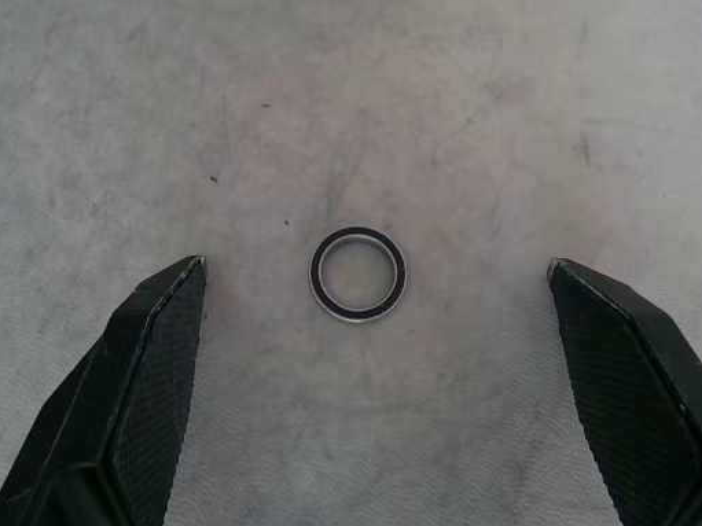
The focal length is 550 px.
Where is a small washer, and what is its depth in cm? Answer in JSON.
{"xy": [352, 235], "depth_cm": 11.1}
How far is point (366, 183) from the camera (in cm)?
11.7
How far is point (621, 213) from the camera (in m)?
0.113
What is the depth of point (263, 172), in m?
0.118
